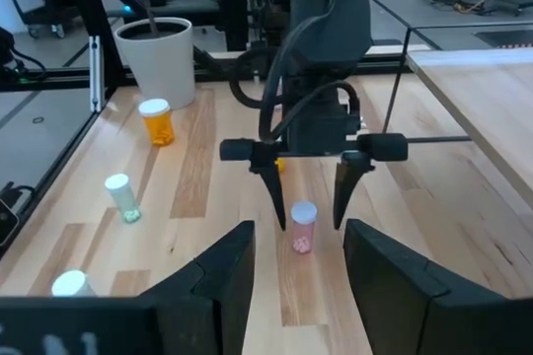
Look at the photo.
In this wrist-cam shot, is the white cap @ (303, 211) on the left or the right side of the fingers? Answer: Right
How much more must the gripper move forward for its fingers to be level with the white cap @ (303, 211)? Roughly is fine. Answer: 20cm
